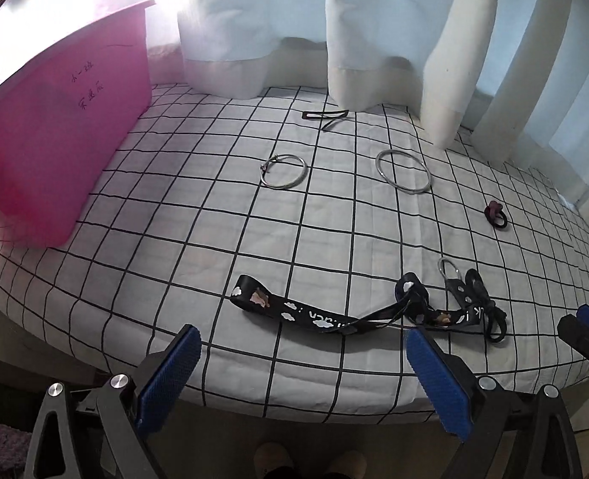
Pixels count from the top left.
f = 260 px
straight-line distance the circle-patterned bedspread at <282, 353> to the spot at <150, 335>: Not in the image.
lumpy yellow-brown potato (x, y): Not in frame.
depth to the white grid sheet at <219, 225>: 229 millimetres.
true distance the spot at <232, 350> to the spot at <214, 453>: 836 millimetres.
